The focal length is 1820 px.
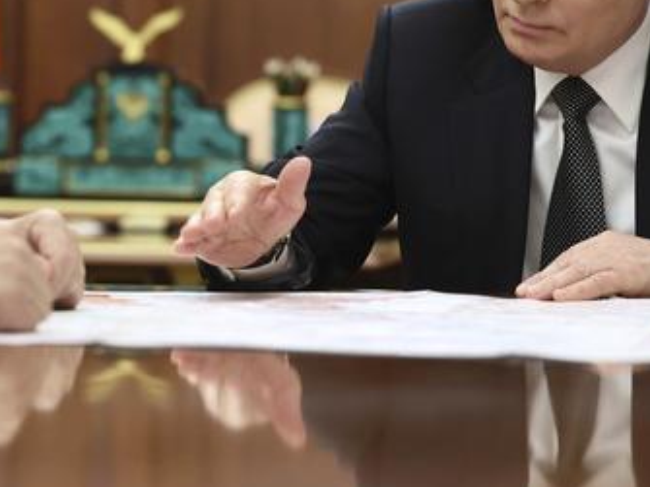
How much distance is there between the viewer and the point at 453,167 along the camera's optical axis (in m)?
2.54

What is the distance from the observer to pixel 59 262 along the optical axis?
5.90 feet

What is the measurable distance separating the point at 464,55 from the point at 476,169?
208 millimetres

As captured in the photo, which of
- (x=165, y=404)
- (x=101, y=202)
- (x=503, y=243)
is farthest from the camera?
(x=101, y=202)

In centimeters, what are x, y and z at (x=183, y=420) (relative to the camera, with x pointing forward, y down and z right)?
(114, 11, -9)

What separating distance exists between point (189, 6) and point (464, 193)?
4.55 m

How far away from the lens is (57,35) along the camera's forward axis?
690 cm

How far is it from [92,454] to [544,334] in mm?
722

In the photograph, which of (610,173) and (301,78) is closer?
(610,173)

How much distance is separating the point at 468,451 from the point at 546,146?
5.12ft

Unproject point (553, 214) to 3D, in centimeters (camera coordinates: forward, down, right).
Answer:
(250, -4, 31)

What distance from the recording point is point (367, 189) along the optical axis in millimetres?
2609

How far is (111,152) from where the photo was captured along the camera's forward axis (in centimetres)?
498

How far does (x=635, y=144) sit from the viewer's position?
253cm

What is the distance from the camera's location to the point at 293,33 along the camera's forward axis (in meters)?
6.99

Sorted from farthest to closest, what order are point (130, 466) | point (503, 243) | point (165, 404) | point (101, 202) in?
point (101, 202) → point (503, 243) → point (165, 404) → point (130, 466)

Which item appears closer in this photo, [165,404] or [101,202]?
[165,404]

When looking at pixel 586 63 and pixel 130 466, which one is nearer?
pixel 130 466

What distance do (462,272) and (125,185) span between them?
2536mm

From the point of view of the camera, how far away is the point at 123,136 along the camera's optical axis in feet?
16.4

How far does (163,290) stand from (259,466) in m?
1.26

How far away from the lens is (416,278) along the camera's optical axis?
2604 mm

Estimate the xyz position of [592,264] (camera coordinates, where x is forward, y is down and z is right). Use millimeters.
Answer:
(2094, 23, 303)
